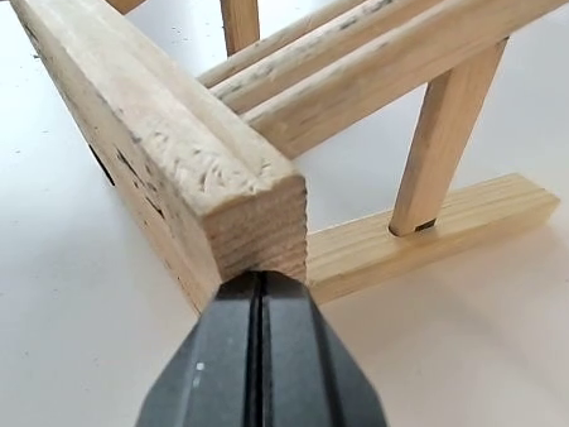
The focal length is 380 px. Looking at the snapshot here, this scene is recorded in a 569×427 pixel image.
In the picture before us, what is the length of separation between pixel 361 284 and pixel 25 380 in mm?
182

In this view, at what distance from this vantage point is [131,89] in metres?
0.109

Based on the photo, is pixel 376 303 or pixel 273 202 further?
pixel 376 303

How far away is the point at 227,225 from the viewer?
8.2 centimetres

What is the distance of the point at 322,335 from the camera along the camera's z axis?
0.231ft

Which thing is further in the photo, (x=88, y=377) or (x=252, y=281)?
(x=88, y=377)

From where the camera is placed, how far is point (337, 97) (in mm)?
106

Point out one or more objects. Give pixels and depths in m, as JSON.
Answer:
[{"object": "seat board", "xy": [145, 125], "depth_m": 0.095}]

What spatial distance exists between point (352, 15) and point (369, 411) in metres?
0.107

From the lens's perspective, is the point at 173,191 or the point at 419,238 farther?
the point at 419,238

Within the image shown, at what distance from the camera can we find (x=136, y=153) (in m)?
0.098

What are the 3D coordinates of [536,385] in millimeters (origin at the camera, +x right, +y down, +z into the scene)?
(123, 84, 183)

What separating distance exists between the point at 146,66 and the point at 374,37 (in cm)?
6.6

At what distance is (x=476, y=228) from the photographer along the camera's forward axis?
0.231m

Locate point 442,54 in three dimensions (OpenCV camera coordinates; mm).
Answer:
(46, -46, 121)

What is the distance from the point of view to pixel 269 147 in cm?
8.7

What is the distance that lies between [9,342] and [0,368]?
0.55 inches

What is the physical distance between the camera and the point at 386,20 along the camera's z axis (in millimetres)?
119
